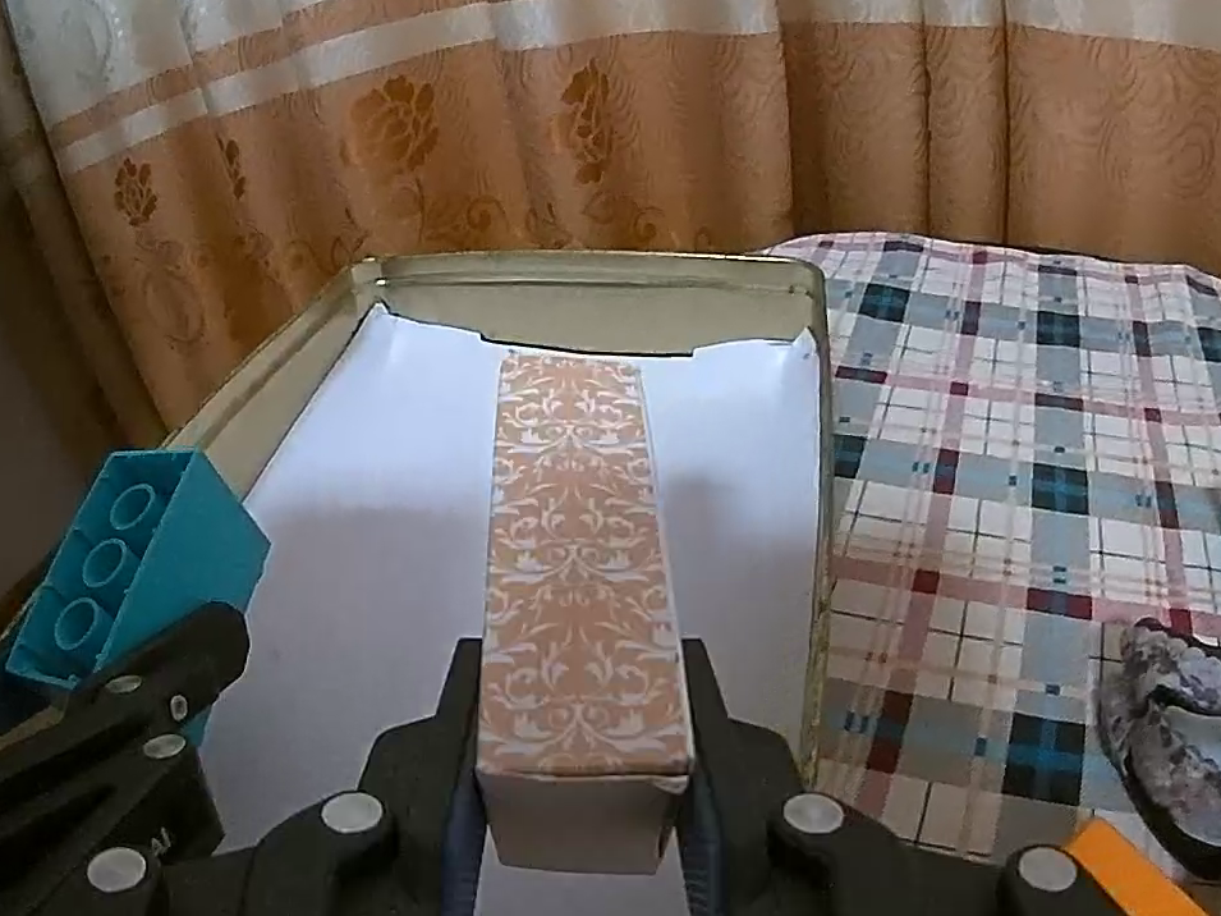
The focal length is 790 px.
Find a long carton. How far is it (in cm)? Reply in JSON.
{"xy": [579, 590], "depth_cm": 10.3}
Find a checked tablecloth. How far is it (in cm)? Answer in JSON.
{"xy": [1075, 424], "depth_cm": 25.2}
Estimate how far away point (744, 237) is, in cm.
48.9
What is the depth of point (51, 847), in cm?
7.8
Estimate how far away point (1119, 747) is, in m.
0.144
